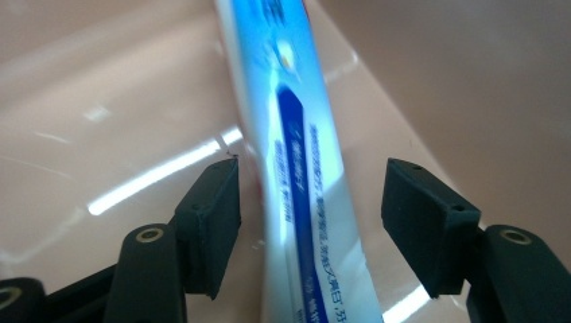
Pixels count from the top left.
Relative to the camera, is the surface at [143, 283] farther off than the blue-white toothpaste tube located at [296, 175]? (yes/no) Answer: No.
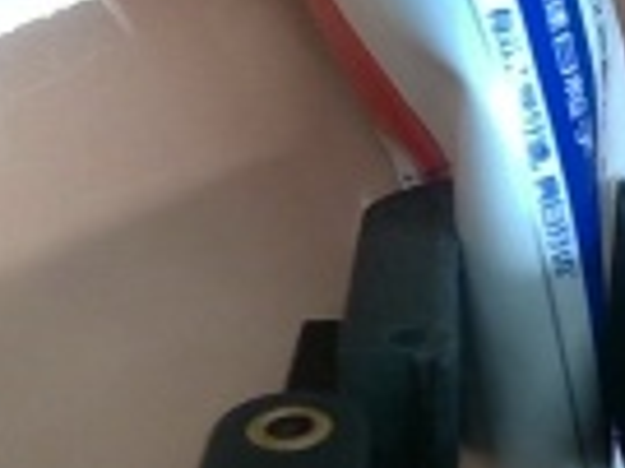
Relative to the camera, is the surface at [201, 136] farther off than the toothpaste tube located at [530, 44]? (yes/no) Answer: Yes.
